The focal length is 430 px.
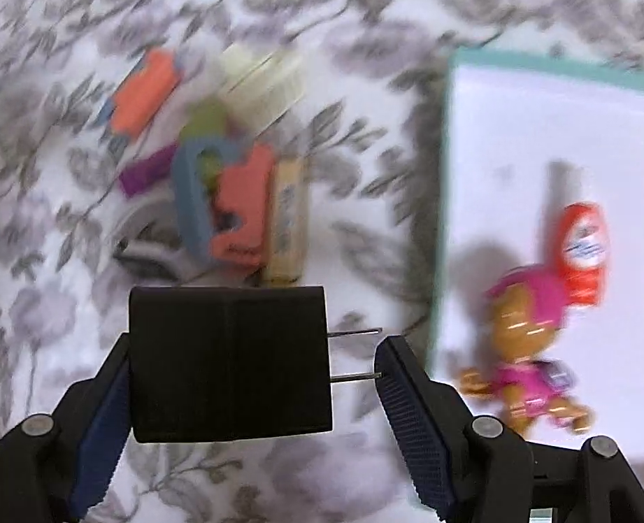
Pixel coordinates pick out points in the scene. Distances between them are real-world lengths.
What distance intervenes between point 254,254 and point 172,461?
121mm

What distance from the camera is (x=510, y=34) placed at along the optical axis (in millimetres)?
246

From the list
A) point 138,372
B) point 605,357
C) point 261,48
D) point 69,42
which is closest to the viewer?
point 138,372

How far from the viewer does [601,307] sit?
0.191 metres

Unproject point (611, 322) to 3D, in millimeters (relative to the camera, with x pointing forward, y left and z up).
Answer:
(188, -154, -35)

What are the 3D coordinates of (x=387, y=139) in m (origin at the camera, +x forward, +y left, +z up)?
(0.241, -0.039, 0.070)

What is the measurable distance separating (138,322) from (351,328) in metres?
0.132

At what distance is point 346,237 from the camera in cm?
22.8

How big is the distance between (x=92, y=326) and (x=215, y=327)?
0.177 m

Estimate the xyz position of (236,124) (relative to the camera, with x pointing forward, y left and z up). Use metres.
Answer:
(0.247, 0.051, 0.083)

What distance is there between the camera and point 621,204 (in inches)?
7.98

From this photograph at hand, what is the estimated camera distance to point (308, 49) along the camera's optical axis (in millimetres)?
269

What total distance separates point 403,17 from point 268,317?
0.831 ft

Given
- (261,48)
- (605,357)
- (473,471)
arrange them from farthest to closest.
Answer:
(261,48)
(605,357)
(473,471)

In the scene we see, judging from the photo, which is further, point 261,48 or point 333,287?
point 261,48

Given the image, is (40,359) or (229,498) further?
(40,359)

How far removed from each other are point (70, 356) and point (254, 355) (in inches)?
7.62

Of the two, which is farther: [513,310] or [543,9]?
[543,9]

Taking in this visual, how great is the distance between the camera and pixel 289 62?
0.231 metres

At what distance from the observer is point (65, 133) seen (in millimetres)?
287

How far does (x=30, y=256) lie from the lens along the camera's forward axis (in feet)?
0.847

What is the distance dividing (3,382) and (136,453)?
122mm

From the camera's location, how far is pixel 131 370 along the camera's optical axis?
0.095 m
